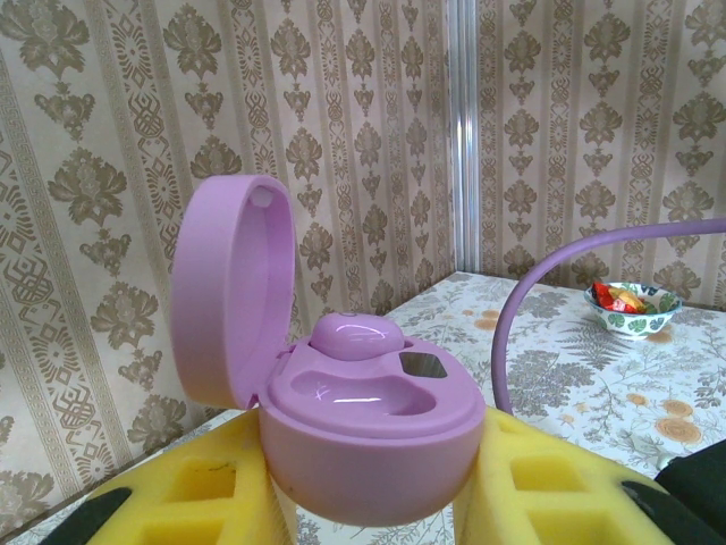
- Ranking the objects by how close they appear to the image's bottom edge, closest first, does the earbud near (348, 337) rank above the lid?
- yes
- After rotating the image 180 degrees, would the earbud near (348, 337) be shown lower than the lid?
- no
